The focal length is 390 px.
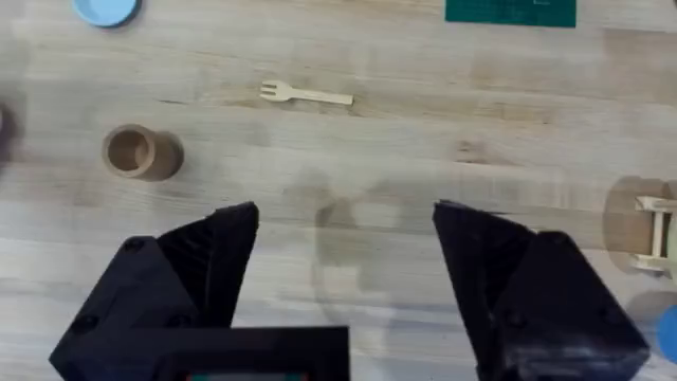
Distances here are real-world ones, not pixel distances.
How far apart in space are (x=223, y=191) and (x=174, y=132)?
94 mm

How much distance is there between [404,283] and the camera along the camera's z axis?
1.526 ft

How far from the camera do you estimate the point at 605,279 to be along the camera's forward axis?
1.533ft

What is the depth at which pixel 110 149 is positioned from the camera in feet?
1.357

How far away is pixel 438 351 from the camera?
1.513 ft

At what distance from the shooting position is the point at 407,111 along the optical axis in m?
0.478

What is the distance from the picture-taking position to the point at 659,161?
478 millimetres

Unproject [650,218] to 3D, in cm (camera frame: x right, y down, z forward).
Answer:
(37.6, 4.1, 47.3)

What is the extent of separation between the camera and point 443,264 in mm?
467

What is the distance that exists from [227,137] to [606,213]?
1.551 feet

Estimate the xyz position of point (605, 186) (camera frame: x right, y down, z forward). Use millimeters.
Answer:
(322, 2, 475)

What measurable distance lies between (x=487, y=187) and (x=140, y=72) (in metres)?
0.449

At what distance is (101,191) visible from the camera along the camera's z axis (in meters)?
0.467

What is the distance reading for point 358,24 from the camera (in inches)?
19.03

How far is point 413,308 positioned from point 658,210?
31.6 cm

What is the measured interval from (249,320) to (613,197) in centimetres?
46.7

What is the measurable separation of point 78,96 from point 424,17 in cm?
43.9

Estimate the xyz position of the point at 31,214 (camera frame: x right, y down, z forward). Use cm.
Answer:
(-37.6, 3.6, 46.4)
